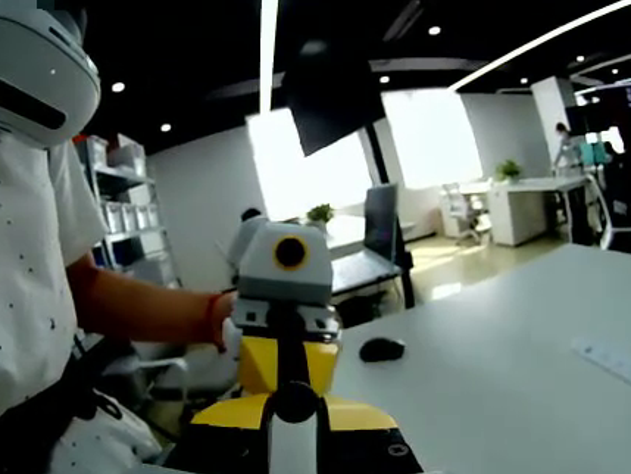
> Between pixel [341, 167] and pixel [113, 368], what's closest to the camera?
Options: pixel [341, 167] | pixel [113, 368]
pixel [113, 368]
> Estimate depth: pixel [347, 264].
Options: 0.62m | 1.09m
1.09m
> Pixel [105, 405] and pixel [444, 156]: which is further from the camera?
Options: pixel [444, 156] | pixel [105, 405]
pixel [444, 156]
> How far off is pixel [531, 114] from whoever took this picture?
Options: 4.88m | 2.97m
4.88m
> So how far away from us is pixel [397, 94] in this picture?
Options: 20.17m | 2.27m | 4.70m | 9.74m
4.70m
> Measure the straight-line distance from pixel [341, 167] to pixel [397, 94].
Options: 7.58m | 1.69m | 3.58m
1.69m
